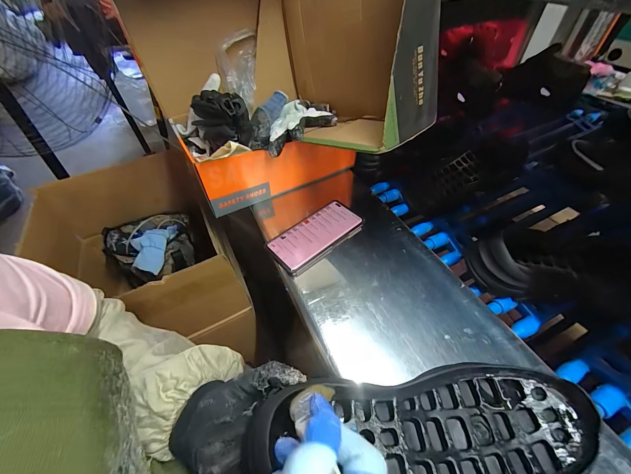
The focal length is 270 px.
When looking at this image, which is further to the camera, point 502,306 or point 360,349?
point 502,306

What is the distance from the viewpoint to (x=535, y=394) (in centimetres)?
28.0

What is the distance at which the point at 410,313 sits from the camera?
1.221 feet

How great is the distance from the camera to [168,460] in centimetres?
27.3

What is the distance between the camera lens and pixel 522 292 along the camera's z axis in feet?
1.29

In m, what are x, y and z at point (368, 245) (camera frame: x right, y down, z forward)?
(0.090, 0.014, 0.461)

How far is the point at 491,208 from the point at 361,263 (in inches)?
13.25

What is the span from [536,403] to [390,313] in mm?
167

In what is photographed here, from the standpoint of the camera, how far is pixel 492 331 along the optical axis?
0.35m

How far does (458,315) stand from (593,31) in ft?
4.06

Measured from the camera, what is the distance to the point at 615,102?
85.6 cm

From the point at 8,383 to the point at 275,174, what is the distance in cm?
43.2

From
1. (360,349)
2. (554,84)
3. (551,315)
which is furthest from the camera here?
(554,84)

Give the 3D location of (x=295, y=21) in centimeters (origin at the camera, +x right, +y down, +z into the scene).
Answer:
(-4.6, -49.6, 63.2)

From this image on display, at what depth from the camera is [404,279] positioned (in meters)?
0.41

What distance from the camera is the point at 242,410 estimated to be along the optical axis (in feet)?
0.89

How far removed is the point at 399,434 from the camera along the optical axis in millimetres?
255

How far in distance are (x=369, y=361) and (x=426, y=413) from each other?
0.259 feet

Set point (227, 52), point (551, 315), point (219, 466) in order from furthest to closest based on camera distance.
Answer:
point (227, 52) → point (551, 315) → point (219, 466)

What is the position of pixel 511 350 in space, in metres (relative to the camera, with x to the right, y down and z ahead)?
(0.241, 0.139, 0.337)

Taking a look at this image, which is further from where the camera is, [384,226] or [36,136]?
[36,136]

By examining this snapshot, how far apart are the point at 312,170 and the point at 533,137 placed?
0.68 meters

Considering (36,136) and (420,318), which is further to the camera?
(36,136)
